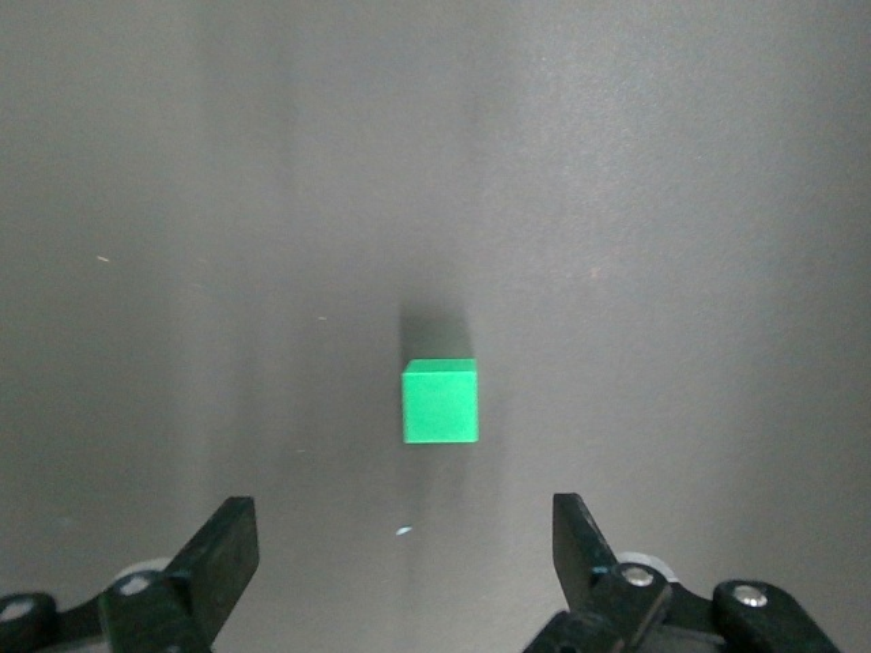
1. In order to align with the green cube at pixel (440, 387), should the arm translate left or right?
Right.
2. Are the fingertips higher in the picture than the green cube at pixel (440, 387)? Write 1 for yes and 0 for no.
0.
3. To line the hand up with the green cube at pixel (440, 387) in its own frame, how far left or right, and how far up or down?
Right 1.0 cm and up 2.8 cm.
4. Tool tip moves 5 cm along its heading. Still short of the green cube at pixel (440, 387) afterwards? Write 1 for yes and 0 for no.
1
